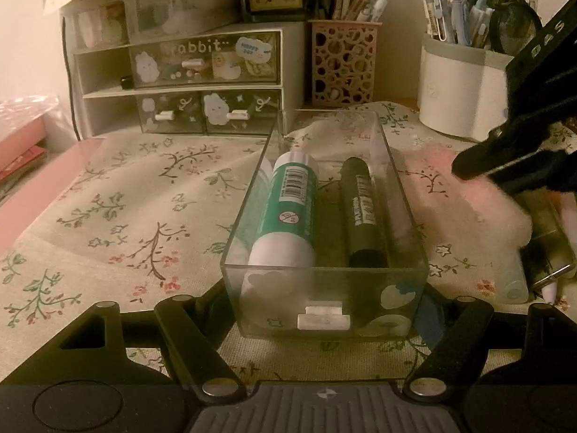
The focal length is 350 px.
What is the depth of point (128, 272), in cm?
15.8
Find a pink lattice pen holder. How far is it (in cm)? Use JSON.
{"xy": [344, 48], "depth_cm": 33.1}
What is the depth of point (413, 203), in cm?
21.9
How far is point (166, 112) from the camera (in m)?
0.285
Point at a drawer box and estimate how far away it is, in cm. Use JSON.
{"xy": [231, 112], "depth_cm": 28.2}
